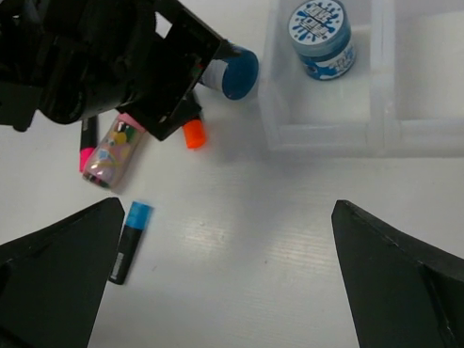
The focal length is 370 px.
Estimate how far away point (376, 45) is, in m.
0.343
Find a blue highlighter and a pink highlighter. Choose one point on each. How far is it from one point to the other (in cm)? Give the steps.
Blue highlighter: at (130, 241), depth ≈ 46.7 cm
Pink highlighter: at (84, 151), depth ≈ 54.9 cm
Gap across the image ≈ 14.8 cm
Depth gap = 54.9 - 46.7 = 8.2 cm
Total distance = √(gap across the image² + depth gap²) = √(14.8² + 8.2²) = 16.9 cm
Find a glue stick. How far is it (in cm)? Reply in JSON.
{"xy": [114, 149], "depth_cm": 49.4}
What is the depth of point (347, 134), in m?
0.368
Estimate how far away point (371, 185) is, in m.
0.381
